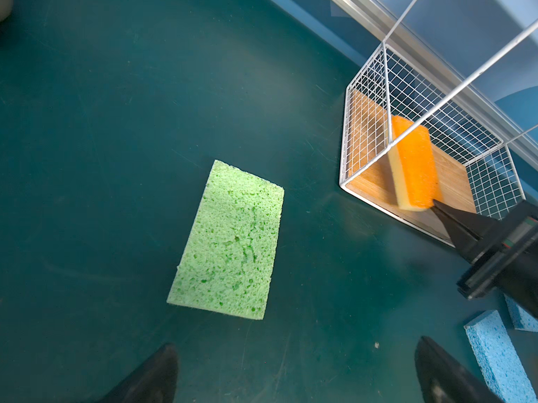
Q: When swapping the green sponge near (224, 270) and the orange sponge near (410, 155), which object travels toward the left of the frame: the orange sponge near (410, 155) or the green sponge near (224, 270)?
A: The orange sponge.
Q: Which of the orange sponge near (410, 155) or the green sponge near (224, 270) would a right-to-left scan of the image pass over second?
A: The green sponge.
